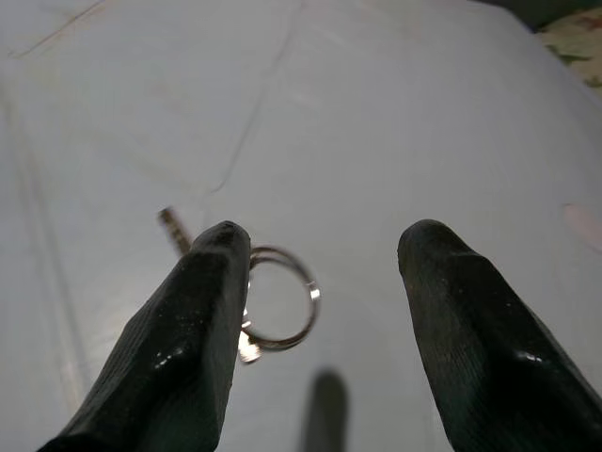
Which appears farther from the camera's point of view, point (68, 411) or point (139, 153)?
point (139, 153)

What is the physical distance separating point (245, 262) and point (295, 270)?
65 millimetres

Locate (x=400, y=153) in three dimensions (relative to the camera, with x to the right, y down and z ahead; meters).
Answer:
(0.066, -0.044, 0.249)

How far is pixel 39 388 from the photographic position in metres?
0.104

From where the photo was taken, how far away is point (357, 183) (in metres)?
0.213

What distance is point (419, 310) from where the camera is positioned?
88mm

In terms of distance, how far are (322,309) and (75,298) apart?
0.088m

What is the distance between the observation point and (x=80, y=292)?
12.3cm

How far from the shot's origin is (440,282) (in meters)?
0.075

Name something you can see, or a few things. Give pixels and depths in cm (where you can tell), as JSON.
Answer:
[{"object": "key", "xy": [174, 231], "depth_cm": 14.9}, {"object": "silver ring", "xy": [279, 298]}]

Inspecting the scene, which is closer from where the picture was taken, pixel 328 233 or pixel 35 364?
pixel 35 364

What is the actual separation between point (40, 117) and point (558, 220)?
331 mm

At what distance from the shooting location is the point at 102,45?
7.90 inches

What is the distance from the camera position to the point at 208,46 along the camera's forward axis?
0.238m

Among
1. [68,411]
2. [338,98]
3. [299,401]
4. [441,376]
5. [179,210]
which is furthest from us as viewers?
[338,98]

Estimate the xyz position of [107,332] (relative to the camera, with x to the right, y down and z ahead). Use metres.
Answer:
(-0.061, 0.036, 0.119)

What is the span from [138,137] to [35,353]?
0.099 meters

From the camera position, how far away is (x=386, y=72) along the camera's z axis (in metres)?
0.319
